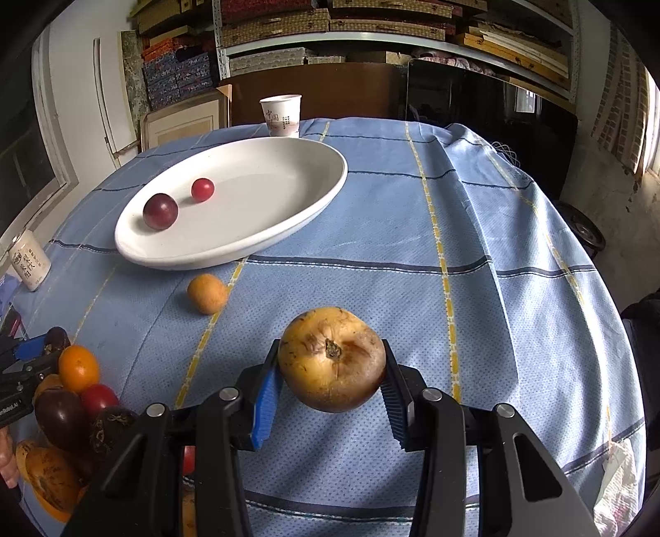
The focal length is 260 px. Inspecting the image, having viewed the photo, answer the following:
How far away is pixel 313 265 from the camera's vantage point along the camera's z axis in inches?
7.55

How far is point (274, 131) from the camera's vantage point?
398 mm

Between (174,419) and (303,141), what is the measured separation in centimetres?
32.5

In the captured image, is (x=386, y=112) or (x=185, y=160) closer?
(x=185, y=160)

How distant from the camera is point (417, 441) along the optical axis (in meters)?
0.06

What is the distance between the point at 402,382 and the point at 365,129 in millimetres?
481

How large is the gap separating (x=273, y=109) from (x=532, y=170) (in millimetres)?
1323

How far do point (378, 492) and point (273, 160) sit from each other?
0.36 meters

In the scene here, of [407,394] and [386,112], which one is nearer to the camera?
[407,394]

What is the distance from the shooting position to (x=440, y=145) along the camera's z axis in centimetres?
36.0

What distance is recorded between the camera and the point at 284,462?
0.323 feet

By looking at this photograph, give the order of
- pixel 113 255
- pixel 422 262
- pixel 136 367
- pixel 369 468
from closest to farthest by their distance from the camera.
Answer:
pixel 369 468, pixel 136 367, pixel 422 262, pixel 113 255

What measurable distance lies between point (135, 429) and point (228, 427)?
31 millimetres

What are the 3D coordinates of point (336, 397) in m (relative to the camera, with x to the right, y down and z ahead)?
(0.002, 0.047, 0.085)

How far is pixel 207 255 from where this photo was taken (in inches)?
5.97

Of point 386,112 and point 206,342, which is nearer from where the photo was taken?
point 206,342

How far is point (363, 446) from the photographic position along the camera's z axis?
0.10 meters

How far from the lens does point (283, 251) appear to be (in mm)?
204

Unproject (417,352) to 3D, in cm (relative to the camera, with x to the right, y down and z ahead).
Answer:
(5.2, 5.0, 13.9)

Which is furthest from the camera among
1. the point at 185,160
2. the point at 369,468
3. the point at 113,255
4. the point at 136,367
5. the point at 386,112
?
the point at 386,112

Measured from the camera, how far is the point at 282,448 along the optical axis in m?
0.10

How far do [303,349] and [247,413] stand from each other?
1.29 inches

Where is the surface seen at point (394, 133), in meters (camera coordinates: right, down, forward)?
(0.125, -0.263, 0.435)
